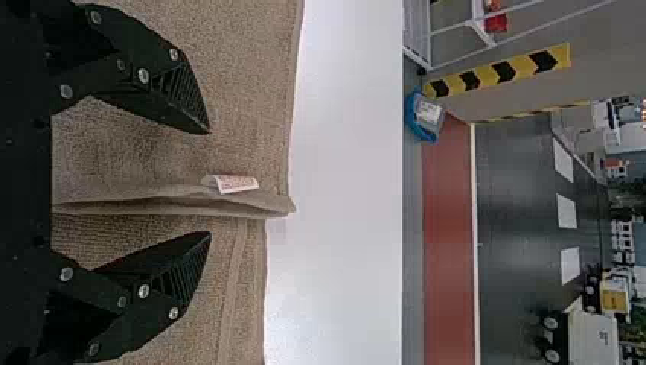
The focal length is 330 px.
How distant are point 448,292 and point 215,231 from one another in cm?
238.9

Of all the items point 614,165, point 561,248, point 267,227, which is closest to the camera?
point 267,227

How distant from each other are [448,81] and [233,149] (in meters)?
2.069

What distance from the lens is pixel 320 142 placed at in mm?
310

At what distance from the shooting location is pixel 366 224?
0.351 metres

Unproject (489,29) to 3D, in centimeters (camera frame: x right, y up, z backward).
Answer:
(84.3, 79.1, -170.9)

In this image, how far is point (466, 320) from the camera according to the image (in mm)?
2496

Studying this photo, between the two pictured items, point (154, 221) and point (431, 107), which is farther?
point (431, 107)

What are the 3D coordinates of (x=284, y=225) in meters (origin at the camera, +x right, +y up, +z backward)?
(-0.036, -0.037, -0.274)

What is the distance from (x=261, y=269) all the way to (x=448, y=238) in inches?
91.02

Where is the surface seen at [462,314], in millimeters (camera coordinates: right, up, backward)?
(997, -989, -2441)

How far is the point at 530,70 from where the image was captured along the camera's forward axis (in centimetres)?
175.1

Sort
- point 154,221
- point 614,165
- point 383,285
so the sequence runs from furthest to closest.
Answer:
point 614,165, point 383,285, point 154,221

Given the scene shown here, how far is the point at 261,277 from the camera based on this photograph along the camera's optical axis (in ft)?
0.829

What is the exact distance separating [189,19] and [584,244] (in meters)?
9.504

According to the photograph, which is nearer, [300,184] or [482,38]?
[300,184]

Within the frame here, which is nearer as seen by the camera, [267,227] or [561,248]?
[267,227]

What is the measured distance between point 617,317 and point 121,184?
902.2 cm

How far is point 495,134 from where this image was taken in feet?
10.960

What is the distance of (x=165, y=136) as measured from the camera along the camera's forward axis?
0.208 m

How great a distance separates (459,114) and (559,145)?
4.984 meters

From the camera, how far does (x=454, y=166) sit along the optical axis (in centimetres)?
252.7

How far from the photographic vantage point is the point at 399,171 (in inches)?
15.98
